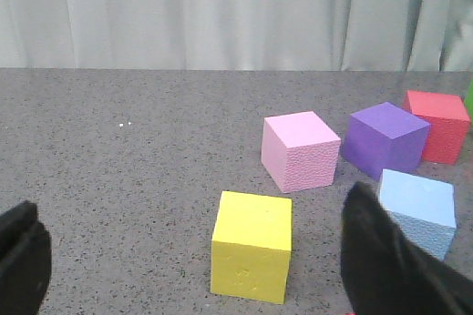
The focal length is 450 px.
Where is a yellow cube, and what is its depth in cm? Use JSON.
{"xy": [252, 233], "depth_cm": 34.4}
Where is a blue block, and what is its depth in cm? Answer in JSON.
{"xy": [418, 201], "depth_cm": 38.1}
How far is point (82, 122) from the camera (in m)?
0.60
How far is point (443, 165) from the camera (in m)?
0.52
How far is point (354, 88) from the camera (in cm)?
69.3
